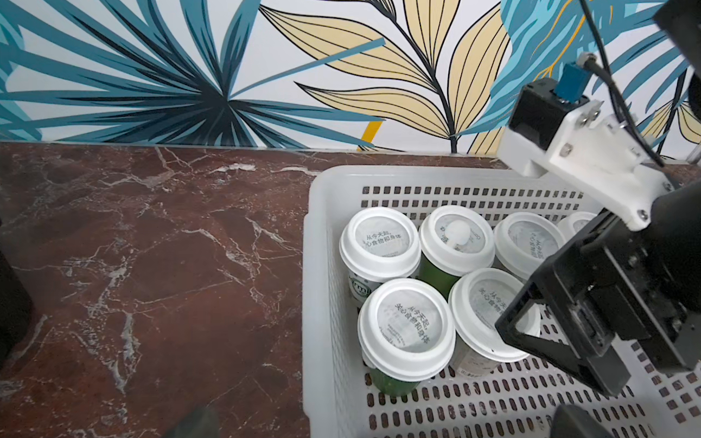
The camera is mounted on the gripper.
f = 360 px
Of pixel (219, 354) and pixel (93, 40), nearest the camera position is pixel (219, 354).
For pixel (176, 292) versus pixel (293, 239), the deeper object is pixel (293, 239).
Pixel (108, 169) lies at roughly 46.6 cm from the camera.
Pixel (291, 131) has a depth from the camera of 54.7 cm.
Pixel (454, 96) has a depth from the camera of 54.1 cm.
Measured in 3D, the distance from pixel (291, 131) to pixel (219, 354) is 32.0 cm.
